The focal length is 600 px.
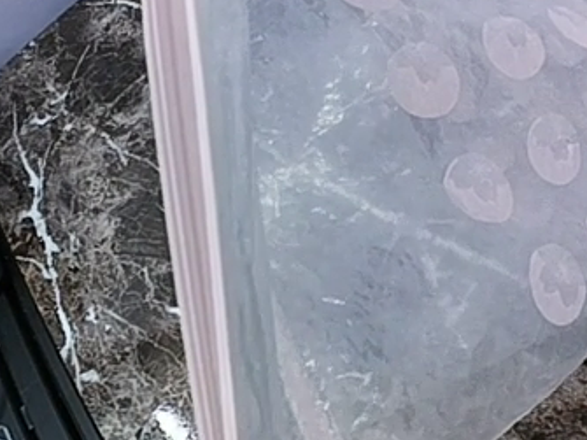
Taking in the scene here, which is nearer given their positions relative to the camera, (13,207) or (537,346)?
(537,346)

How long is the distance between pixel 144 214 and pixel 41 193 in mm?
107

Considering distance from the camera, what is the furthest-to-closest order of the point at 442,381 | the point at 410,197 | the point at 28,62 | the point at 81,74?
the point at 28,62 → the point at 81,74 → the point at 410,197 → the point at 442,381

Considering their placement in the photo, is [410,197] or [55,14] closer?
[410,197]

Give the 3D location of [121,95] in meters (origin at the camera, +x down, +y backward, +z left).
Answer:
(-0.100, -0.458, 0.135)

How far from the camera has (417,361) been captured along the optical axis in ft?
0.858

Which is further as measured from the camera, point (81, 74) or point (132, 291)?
point (81, 74)

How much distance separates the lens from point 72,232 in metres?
0.402

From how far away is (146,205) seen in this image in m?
0.391

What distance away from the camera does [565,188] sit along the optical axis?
284mm

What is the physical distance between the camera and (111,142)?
1.420ft

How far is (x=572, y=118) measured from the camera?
11.80 inches

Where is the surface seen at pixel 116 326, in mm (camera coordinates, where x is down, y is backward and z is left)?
(65, -351, 108)

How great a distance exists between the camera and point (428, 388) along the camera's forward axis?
258 mm

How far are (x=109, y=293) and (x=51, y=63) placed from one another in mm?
269

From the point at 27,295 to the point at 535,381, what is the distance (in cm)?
32.7

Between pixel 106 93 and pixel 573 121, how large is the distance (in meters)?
0.349

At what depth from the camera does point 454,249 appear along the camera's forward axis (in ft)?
0.919

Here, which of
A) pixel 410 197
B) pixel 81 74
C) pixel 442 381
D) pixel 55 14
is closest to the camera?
pixel 442 381

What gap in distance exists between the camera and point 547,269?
10.55 inches

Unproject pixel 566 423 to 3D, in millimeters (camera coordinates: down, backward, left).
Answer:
(92, -250, -130)

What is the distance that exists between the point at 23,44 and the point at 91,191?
11.78 inches

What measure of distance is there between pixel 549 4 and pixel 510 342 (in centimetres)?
21.6
